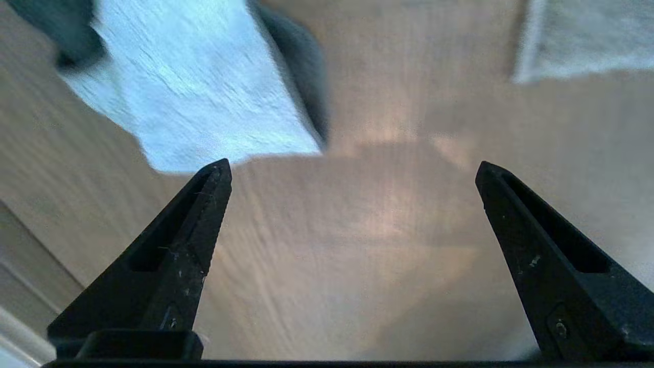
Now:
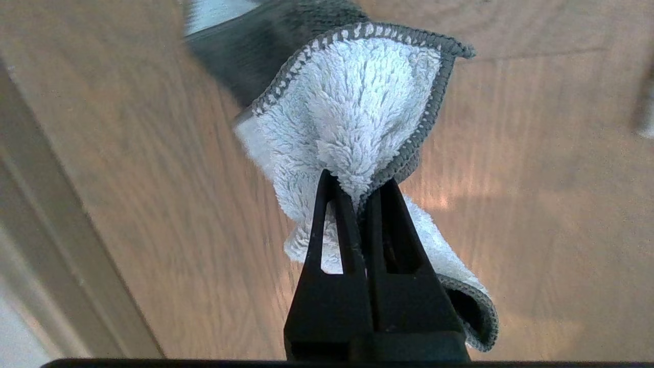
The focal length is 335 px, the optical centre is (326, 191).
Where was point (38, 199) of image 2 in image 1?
out of view
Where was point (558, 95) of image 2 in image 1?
[441, 45]
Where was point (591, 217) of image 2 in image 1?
[479, 156]
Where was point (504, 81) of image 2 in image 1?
[391, 32]
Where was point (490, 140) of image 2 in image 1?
[384, 90]
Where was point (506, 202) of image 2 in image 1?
[405, 147]
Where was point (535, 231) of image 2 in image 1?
[433, 172]
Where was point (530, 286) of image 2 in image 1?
[433, 220]
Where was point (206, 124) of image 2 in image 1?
hidden
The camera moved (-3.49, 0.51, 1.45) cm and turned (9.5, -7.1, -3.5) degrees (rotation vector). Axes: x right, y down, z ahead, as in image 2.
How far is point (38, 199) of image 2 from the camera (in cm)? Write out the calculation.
Match in image 1: out of view, so can't triangulate
Estimated depth ≈ 23.7 cm
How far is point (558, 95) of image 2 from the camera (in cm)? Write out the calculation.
Match in image 1: (441, 45)
Lens distortion: small
Corrected for the turn = (441, 45) rotated by (-9.5, 7.1, 3.5) degrees = (489, 110)
Shift in x = 489 − 558 = -69 px
Pixels from centre = 489 − 326 = 163 px
Depth = (focal length × move right − pixels from centre × move ahead) ÷ shift = (335 × (-3.49) − 163 × 1.45) ÷ (-69) = (-1169.15 − 236.35) ÷ (-69) = -1405.5 ÷ (-69) = 20.4 cm
